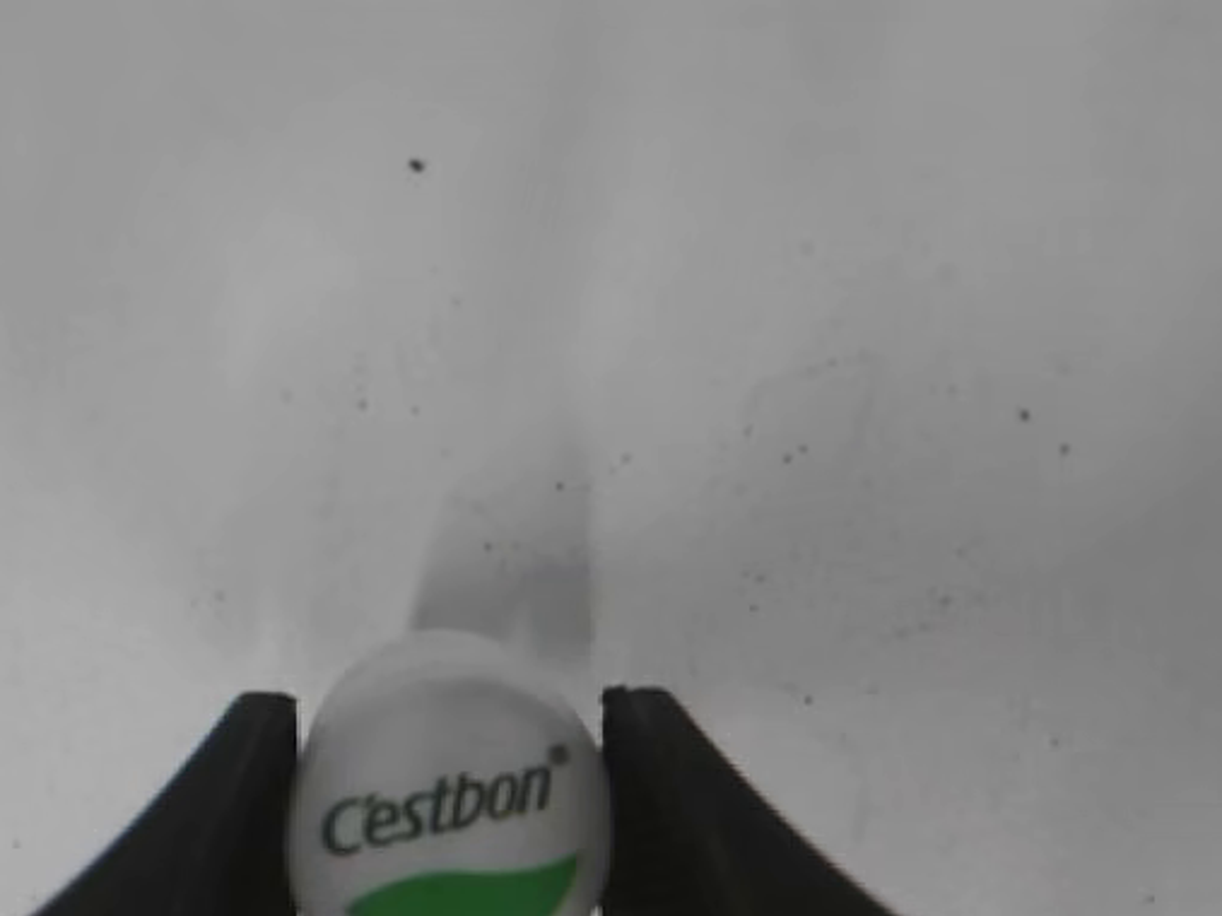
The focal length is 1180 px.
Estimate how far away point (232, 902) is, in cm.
9.0
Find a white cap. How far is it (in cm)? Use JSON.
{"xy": [449, 823], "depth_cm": 10.4}
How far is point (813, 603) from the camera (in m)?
0.121
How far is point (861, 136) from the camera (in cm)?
11.0
